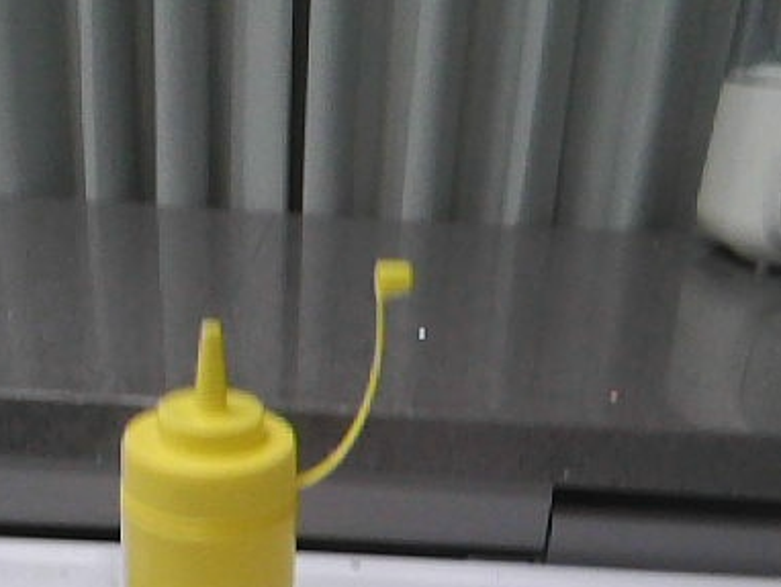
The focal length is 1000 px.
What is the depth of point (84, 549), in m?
0.62
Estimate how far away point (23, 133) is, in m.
1.14
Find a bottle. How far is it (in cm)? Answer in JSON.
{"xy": [211, 481], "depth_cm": 33.4}
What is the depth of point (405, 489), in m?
0.61
